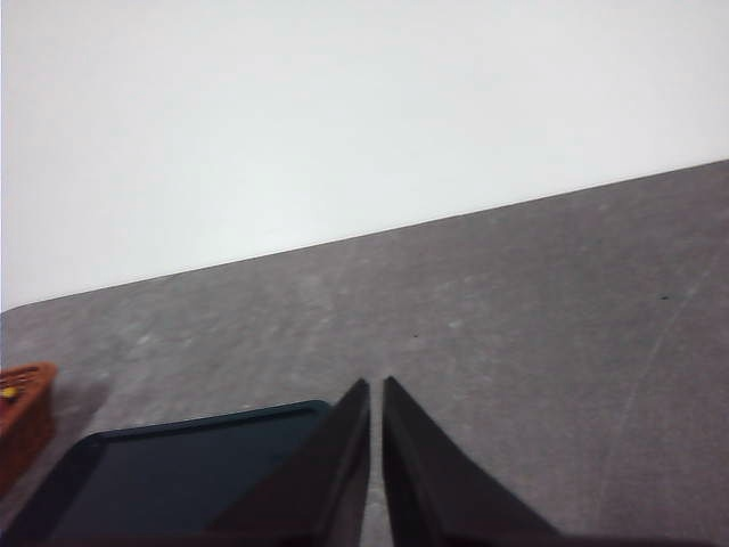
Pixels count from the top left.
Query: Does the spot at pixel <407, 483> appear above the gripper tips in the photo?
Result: No.
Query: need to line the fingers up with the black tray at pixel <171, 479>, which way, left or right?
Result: The black tray at pixel <171, 479> lies to the gripper's left.
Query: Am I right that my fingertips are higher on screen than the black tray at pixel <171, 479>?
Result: Yes.
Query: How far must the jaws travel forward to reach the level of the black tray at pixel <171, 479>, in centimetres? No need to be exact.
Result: Counting only the direction the gripper points, the black tray at pixel <171, 479> is ahead of the jaw tips by 23cm.
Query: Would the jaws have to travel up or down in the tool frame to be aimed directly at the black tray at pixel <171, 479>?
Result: To aim directly at the black tray at pixel <171, 479>, the end effector must shift, in its own frame, down.
